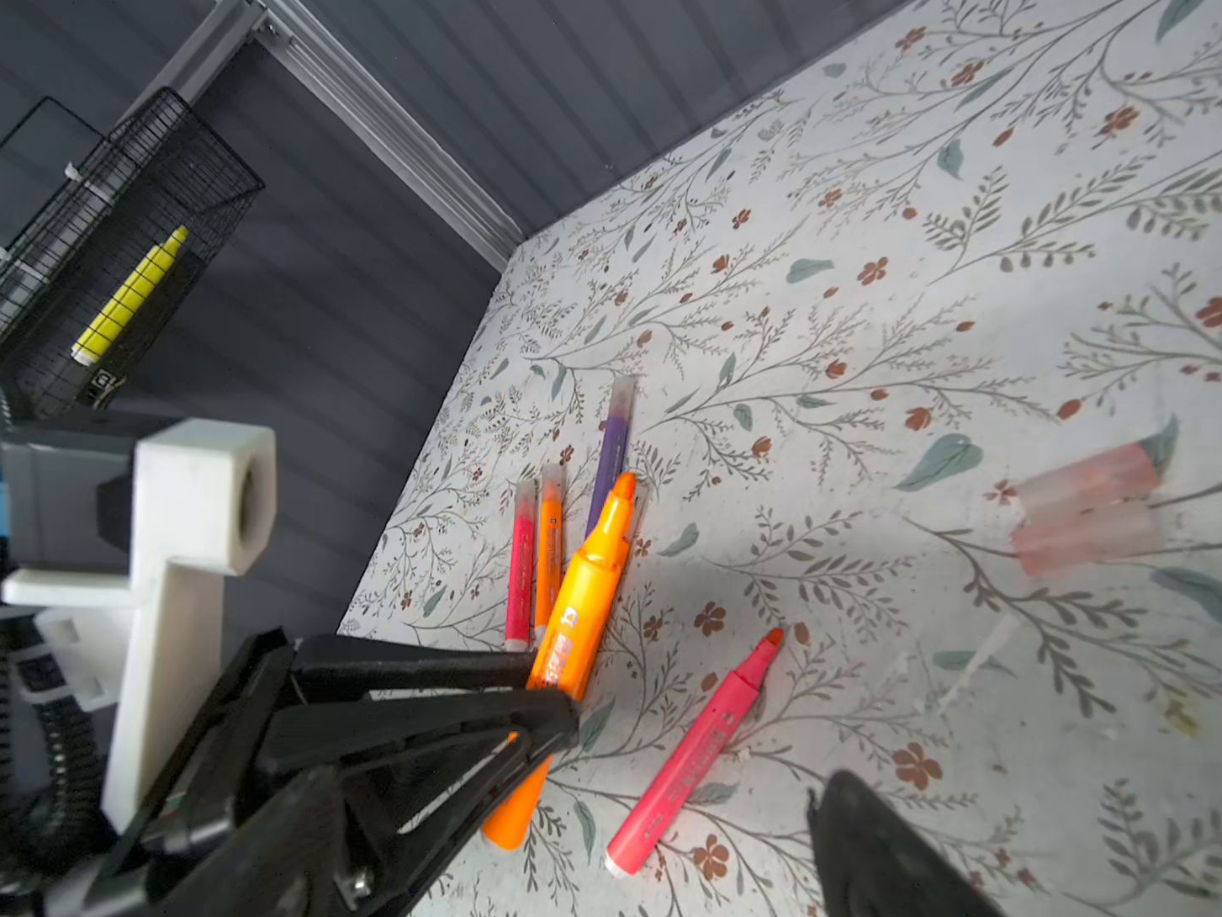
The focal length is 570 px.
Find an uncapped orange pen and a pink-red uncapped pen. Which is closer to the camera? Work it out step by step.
Uncapped orange pen: pixel (579, 598), depth ≈ 16.5 cm
Pink-red uncapped pen: pixel (691, 748), depth ≈ 24.3 cm
Compare the depths: 16.5 < 24.3
Answer: uncapped orange pen
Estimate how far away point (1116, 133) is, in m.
0.249
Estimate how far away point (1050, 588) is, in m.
0.193
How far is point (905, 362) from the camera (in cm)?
27.2
